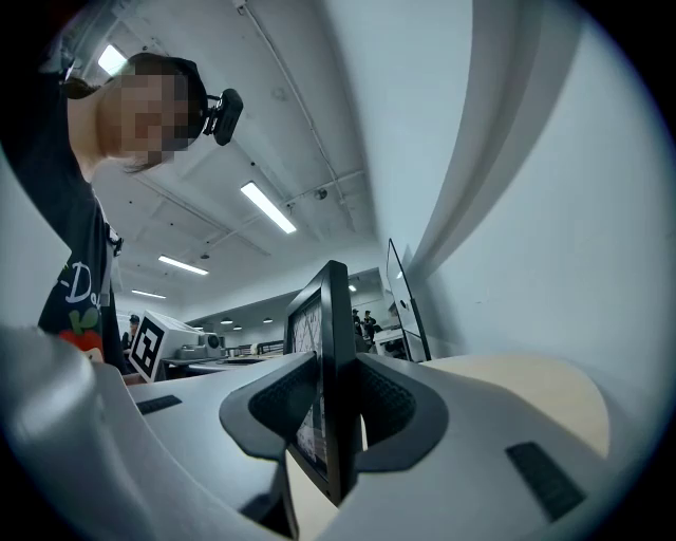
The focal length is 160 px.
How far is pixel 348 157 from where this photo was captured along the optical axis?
1944 millimetres

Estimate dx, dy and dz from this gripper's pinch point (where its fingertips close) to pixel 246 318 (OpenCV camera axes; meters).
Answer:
(-2.755, 1.410, 4.408)

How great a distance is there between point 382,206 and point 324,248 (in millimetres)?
2253

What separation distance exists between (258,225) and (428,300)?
3.479 meters

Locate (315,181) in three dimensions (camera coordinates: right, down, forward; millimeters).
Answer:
(-319, -1506, 2406)

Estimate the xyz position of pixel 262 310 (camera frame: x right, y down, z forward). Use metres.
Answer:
(-2.163, 1.143, 4.457)

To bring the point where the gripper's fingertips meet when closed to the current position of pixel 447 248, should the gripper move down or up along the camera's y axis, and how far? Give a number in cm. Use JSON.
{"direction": "up", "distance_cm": 21.3}

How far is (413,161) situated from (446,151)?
1.035 ft

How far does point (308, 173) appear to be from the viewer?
7.407 ft

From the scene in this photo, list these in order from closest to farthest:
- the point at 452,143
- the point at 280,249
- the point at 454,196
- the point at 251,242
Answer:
the point at 452,143
the point at 454,196
the point at 251,242
the point at 280,249

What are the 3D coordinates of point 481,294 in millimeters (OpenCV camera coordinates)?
(794, 120, 674)

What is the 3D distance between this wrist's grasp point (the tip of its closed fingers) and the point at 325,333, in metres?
0.018

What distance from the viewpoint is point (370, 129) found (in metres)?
1.078

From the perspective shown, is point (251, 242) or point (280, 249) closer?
point (251, 242)

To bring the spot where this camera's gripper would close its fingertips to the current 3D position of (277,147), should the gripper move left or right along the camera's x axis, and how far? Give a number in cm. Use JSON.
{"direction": "left", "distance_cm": 76.2}

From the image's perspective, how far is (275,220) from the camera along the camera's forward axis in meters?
2.456

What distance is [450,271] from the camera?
0.994 m

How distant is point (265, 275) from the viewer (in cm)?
418.6

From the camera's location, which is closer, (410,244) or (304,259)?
(410,244)

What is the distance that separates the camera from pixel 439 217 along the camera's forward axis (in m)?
0.754

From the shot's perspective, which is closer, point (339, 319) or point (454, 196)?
point (339, 319)

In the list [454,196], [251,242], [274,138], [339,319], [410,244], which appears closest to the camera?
[339,319]

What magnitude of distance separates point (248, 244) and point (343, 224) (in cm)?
240.2

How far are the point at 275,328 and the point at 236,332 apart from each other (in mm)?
1540

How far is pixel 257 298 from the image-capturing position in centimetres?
409.8

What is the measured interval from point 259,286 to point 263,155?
10.833ft

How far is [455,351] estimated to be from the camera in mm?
1146
